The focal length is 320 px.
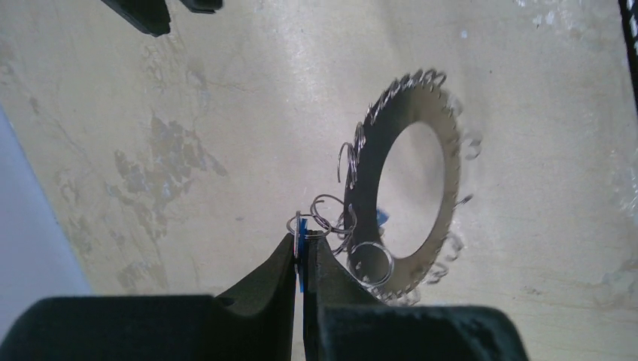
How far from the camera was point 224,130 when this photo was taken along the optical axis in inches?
13.89

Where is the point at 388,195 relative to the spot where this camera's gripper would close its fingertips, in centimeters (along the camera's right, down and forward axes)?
(7.0, -1.3, 16.2)

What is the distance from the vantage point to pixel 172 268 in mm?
438

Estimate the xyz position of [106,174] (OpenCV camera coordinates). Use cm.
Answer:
(-29.5, -1.1, 43.4)

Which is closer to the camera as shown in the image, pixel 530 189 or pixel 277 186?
pixel 530 189

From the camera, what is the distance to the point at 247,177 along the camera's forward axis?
359 mm

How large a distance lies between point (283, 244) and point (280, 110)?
0.22 m

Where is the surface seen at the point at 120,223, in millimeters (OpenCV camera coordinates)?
(-287, 57, 450)

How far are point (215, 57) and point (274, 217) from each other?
180 millimetres

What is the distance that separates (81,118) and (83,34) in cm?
10.5

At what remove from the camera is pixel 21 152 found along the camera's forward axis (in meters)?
0.48

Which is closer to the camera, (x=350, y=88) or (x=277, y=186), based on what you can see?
(x=350, y=88)

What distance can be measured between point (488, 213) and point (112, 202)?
0.47 meters

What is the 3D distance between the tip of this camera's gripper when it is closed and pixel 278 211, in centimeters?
21.3

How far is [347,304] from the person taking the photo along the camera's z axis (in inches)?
2.94

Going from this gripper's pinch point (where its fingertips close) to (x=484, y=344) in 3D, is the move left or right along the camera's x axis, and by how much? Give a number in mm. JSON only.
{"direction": "right", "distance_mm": 24}

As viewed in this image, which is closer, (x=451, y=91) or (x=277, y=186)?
(x=451, y=91)

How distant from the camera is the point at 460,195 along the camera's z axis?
0.29 metres

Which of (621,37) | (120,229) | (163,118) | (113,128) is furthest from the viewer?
(120,229)

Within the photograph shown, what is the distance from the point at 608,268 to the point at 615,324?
0.175 ft

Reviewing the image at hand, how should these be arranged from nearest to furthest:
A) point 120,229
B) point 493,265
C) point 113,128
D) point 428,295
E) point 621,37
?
1. point 621,37
2. point 493,265
3. point 428,295
4. point 113,128
5. point 120,229

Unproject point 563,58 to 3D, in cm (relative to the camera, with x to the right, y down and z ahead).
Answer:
(17.9, -9.4, 23.9)

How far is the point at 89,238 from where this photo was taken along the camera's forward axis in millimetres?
482

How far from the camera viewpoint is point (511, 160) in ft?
0.88

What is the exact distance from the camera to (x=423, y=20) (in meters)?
0.26

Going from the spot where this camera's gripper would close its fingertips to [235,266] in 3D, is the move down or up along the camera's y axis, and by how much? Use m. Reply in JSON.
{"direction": "down", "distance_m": 0.079}

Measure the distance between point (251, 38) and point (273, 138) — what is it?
99mm
